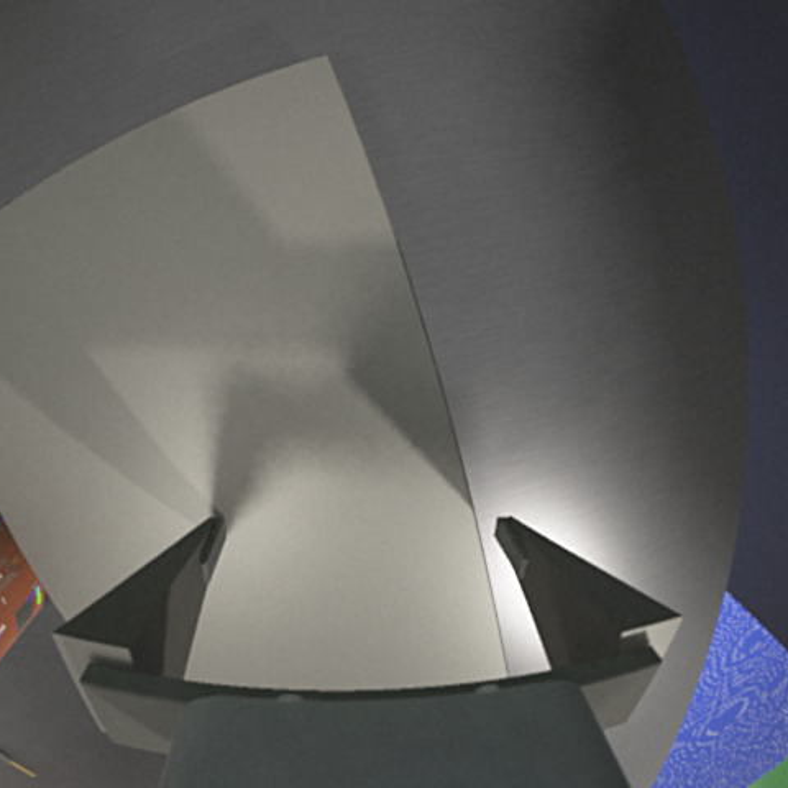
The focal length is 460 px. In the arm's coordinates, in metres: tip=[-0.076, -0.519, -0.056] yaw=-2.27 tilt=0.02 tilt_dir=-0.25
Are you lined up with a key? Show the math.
Key: pixel (7, 757)
Going straight down, the gripper lands at: (358, 488)
Gap right in the image ~ -0.315 m
Gap up in the image ~ -0.312 m
Image right, in the arm's axes = (cos(yaw), sin(yaw)) = (cos(-2.27), sin(-2.27)) = (-0.644, -0.765)
Image up, in the arm's axes = (-sin(yaw), cos(yaw)) = (0.765, -0.644)
Move = gap right * image right + gap up * image up = -0.315 * (-0.644, -0.765) + (-0.312) * (0.765, -0.644) = (-0.036, 0.442) m
Goal = tip + move = (-0.076, -0.519) + (-0.036, 0.442) = (-0.112, -0.077) m
Distance to move = sqrt((-0.036)**2 + 0.442**2) = 0.443 m
Lined up (within 0.02 m)? 0.443 >= 0.02, so no
